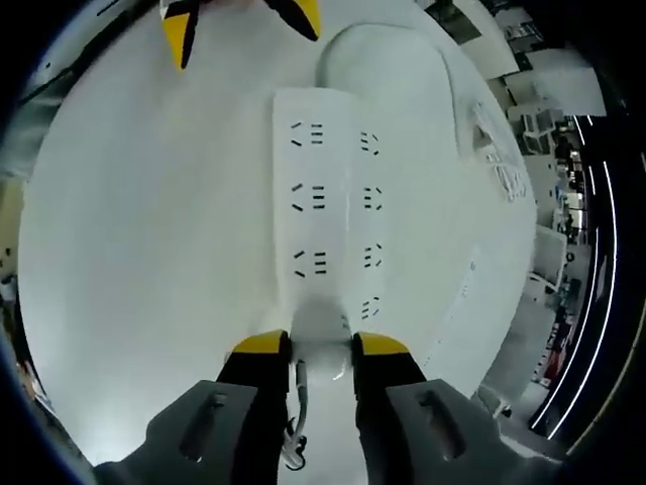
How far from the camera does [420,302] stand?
0.247 metres

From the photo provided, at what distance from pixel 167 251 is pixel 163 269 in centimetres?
1.6

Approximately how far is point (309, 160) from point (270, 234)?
0.216 feet

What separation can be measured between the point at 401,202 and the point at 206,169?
18.6 cm

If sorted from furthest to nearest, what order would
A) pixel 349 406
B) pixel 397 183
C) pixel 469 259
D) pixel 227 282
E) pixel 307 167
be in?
pixel 469 259
pixel 349 406
pixel 397 183
pixel 227 282
pixel 307 167

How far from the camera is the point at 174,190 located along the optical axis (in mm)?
132

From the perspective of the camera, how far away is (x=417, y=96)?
208 millimetres

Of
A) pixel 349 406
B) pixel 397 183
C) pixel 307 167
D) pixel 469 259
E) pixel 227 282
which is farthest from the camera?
pixel 469 259

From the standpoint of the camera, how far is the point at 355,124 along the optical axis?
0.148 m

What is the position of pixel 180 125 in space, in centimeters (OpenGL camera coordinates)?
(-11.1, 9.2, -12.4)

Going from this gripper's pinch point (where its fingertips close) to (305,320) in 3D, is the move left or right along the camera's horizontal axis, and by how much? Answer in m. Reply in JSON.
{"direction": "left", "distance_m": 0.021}

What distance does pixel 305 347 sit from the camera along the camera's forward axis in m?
0.106

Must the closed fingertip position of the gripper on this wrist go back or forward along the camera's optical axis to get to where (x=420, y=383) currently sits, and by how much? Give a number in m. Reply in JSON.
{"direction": "back", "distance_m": 0.070}

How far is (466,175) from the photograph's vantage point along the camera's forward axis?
0.260 m

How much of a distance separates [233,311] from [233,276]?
1.23 inches

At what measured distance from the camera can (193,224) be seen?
0.142 m

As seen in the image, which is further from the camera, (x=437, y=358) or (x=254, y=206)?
(x=437, y=358)

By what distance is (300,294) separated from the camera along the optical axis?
0.496ft

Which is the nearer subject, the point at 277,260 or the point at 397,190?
the point at 277,260

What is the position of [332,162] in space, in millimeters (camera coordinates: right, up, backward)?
(8, 55, -140)

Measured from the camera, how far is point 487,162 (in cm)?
27.9

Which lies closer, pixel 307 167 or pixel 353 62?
pixel 307 167

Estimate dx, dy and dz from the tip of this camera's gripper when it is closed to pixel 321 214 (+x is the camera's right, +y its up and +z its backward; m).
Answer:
(-0.011, 0.074, -0.013)

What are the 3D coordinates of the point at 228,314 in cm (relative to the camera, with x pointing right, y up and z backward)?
(-7.7, -6.1, -16.1)

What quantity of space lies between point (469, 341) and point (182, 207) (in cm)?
53.4

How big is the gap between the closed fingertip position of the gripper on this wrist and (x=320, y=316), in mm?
16

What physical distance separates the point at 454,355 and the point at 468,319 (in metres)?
0.080
